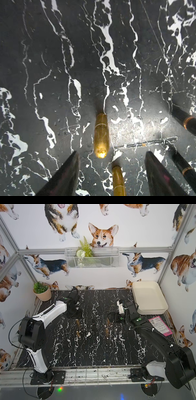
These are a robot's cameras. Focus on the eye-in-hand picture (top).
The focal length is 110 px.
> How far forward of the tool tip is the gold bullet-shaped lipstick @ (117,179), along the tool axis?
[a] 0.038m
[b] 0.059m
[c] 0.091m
a
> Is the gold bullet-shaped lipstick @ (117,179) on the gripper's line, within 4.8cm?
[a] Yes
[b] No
b
